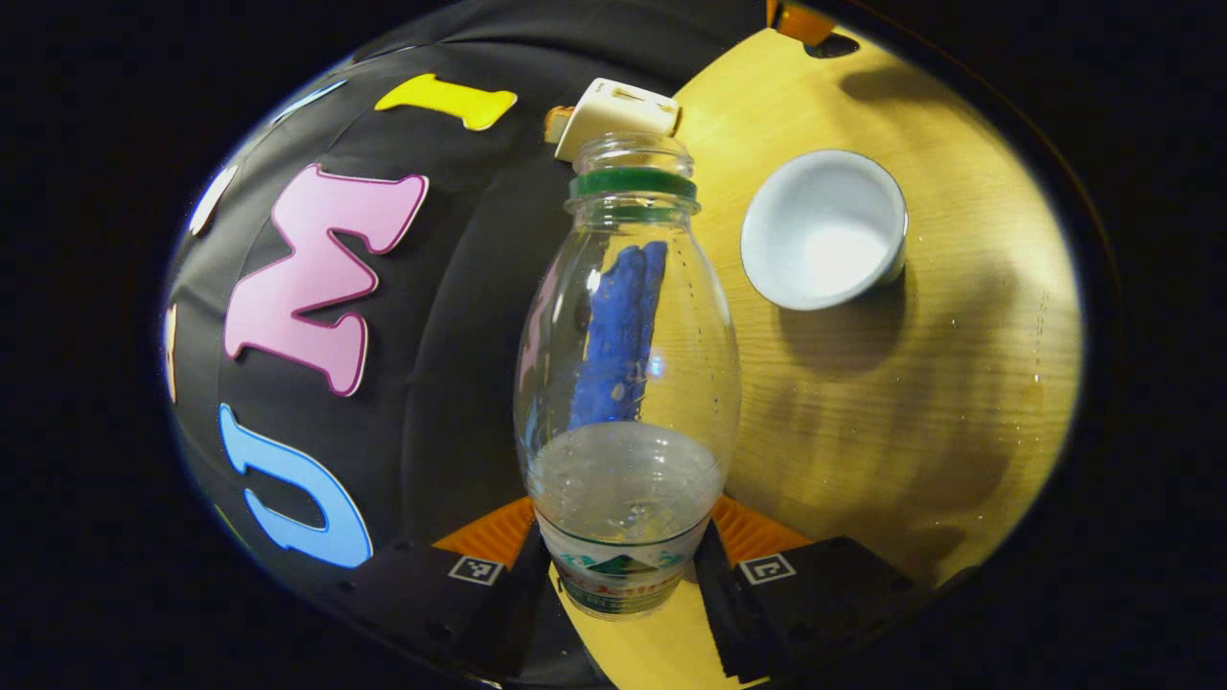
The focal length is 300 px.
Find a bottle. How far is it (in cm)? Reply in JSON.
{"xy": [628, 372], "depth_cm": 7.0}
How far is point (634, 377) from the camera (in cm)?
7.1
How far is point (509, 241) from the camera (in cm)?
37.4
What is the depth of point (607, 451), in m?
0.073
